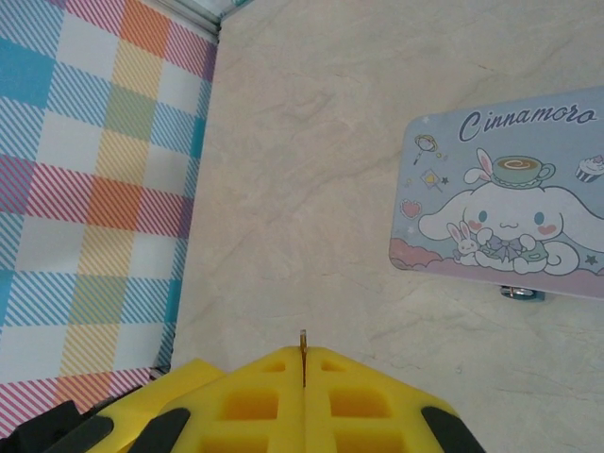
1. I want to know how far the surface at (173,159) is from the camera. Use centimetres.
Close to 75.7 cm.
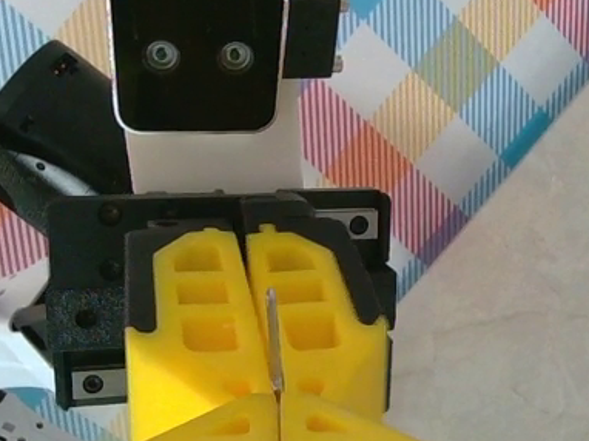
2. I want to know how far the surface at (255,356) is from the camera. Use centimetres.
Close to 11.1 cm.
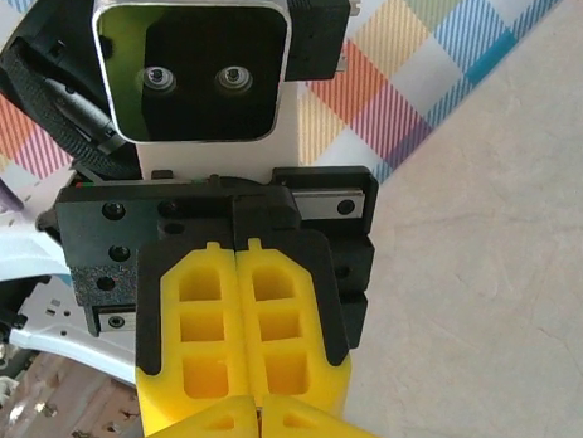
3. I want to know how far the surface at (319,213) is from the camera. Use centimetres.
Close to 17.0 cm.
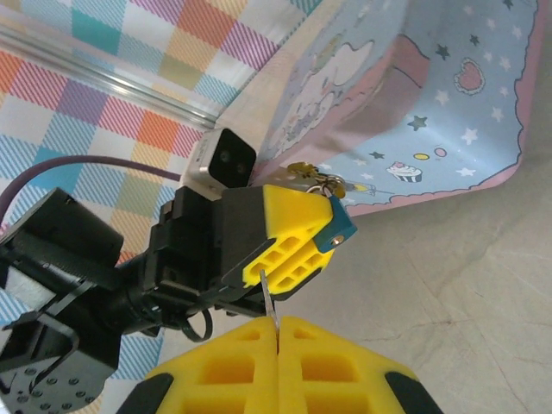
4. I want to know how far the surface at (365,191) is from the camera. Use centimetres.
Close to 19.4 cm.
